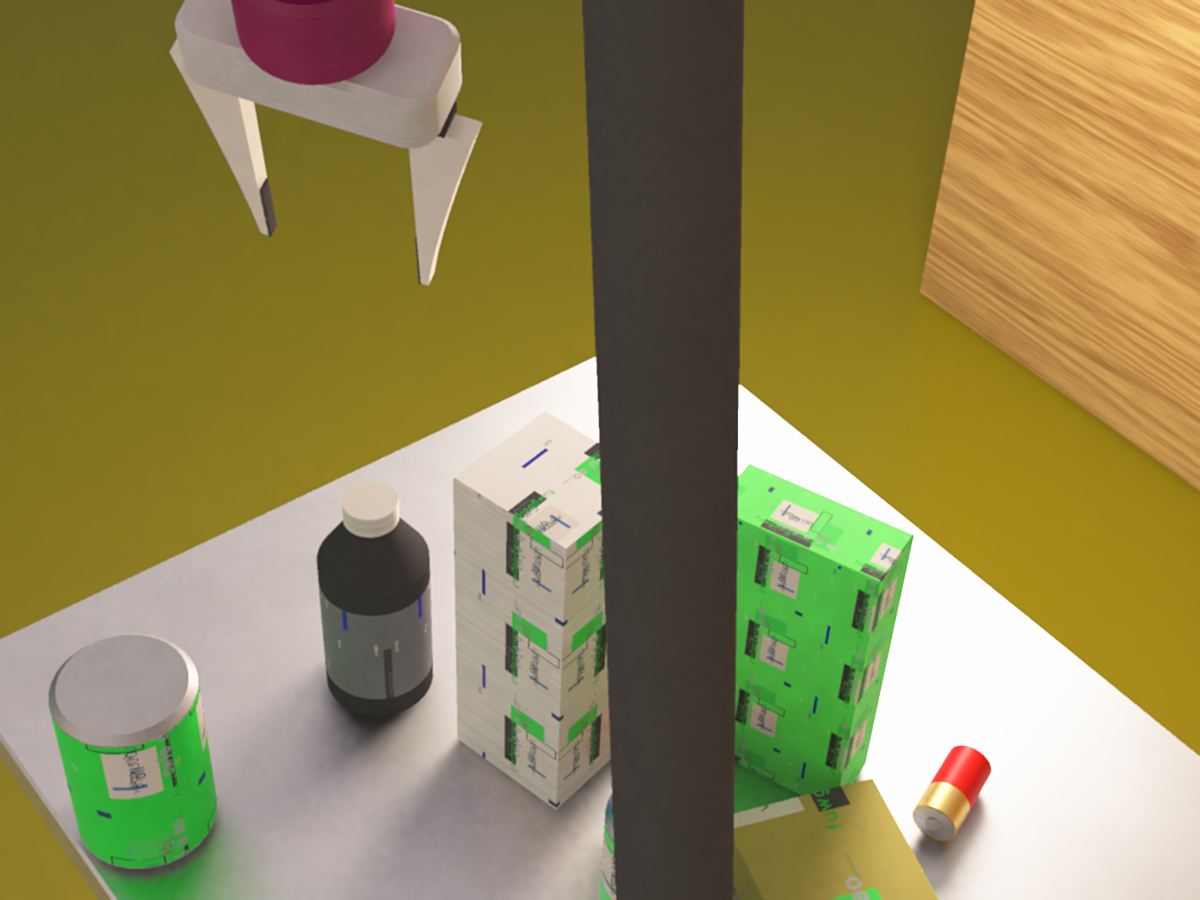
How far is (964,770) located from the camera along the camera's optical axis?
105.6 centimetres

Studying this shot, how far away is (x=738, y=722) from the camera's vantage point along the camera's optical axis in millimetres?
1063

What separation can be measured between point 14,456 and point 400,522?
1434 mm

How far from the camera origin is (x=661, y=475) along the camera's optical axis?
21.72 inches

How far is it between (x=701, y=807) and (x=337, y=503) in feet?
2.085

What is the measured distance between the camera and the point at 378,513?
1020 mm

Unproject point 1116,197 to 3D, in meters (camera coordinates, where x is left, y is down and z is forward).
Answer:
(-0.614, -0.300, 2.290)

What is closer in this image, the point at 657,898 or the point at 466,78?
the point at 657,898

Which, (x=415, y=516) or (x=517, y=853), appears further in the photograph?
(x=415, y=516)

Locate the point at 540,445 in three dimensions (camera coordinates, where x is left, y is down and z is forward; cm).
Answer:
(3.0, -0.2, 97.2)

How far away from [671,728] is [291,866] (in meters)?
0.476

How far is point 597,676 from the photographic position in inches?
40.01

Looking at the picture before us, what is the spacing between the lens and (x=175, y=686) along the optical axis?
0.969 metres

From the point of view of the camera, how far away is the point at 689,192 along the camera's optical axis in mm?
501

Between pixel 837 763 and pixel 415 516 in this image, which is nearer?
pixel 837 763

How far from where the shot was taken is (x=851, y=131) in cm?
294.2

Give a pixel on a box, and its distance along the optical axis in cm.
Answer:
(811, 630), 98.6 cm

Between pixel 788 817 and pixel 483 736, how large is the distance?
6.89 inches
